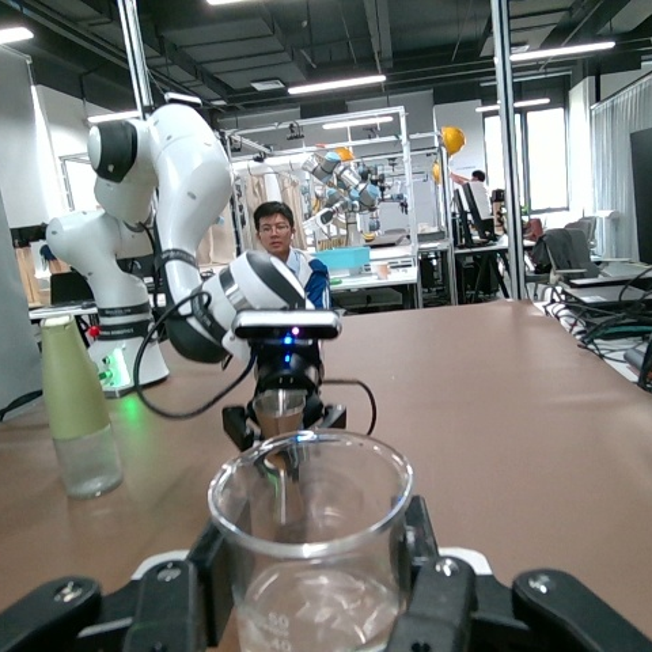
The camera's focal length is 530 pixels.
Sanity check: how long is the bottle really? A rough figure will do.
0.24m
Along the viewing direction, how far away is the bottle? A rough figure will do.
0.66m
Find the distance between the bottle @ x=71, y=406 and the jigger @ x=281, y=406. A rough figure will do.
0.34m
